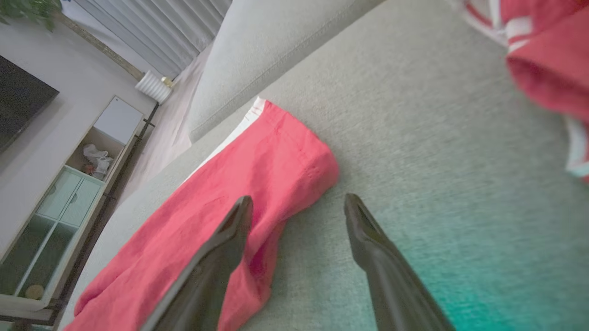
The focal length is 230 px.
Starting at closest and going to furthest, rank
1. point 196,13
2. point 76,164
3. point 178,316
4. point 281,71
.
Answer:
point 178,316, point 281,71, point 76,164, point 196,13

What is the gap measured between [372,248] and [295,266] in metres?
0.067

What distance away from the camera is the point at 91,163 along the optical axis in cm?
217.4

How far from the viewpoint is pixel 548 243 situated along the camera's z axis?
0.076 metres

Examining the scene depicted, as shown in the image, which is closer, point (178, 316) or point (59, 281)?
point (178, 316)

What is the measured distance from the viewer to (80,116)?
7.542 ft

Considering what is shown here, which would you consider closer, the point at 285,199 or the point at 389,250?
the point at 389,250

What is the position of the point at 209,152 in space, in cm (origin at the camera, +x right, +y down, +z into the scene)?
(-11.6, -4.2, 30.7)

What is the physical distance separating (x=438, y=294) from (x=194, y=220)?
156 millimetres

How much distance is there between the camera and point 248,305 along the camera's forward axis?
0.393 ft

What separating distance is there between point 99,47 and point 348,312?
397.6 cm

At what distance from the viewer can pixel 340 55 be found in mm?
223

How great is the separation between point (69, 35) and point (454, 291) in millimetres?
4038

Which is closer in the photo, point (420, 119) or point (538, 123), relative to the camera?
point (538, 123)

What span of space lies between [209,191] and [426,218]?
0.168 metres

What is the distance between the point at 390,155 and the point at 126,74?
3941 millimetres

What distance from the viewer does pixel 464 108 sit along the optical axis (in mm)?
116

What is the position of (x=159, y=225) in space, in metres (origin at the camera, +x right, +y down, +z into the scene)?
(-0.125, 0.039, 0.207)

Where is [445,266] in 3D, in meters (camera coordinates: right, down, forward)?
(0.061, 0.034, 0.091)

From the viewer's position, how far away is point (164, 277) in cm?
14.7

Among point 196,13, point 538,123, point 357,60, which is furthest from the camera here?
point 196,13

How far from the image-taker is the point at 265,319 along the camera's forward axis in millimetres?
129

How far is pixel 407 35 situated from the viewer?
0.175 m
